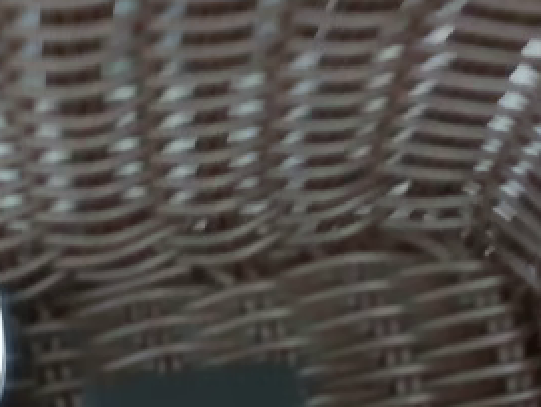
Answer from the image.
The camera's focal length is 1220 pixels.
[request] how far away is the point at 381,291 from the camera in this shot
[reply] 24.7 cm.
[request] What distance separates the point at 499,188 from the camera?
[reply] 24.9 cm.
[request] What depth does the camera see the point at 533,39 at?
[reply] 22.5 cm.
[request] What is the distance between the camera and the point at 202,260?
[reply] 24.4 cm.
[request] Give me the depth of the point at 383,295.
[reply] 24.6 cm.
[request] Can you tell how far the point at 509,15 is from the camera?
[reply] 22.0 cm.
